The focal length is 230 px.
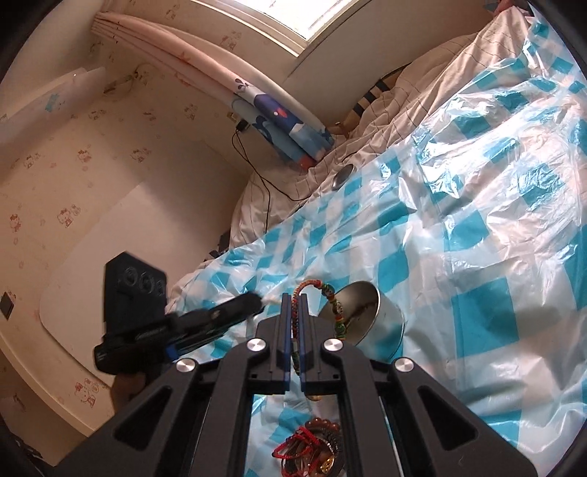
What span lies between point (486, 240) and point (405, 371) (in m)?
0.18

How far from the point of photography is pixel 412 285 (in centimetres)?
22.0

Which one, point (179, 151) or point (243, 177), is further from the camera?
point (243, 177)

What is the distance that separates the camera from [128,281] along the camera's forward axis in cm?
17.1

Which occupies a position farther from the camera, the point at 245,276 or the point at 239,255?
the point at 239,255

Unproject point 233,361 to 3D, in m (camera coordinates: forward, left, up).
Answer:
(0.068, 0.021, -0.039)

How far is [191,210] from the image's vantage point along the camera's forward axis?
1033mm

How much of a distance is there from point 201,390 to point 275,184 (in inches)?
36.41

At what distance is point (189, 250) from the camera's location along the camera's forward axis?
3.137 ft

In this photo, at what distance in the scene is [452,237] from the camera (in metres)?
0.21

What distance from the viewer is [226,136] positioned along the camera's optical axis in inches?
46.33

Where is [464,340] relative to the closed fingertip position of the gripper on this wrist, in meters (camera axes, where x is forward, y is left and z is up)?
(0.001, -0.134, -0.038)

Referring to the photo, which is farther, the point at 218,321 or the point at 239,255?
the point at 239,255

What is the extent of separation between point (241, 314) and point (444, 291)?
0.18 meters

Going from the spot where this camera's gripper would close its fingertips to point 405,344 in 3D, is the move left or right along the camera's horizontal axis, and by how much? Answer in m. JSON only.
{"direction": "right", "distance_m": 0.103}

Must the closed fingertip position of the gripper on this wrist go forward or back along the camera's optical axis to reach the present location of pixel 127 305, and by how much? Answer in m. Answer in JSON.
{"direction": "forward", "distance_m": 0.031}

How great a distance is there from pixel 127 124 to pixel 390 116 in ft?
4.59

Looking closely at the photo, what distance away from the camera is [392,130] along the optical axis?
54.8 centimetres

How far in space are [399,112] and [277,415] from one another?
0.81 metres

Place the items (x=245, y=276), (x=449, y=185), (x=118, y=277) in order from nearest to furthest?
(x=118, y=277), (x=449, y=185), (x=245, y=276)

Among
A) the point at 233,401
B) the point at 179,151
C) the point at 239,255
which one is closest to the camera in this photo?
the point at 233,401

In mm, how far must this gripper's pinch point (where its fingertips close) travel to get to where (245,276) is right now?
563

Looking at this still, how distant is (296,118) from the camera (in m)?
0.83

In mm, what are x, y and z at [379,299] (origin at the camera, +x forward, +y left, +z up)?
(202, -81, -51)

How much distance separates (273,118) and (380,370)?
3.034 ft

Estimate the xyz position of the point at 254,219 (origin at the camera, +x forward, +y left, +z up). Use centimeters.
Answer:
(86.1, 15.7, 10.3)

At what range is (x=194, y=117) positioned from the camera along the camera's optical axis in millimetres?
1126
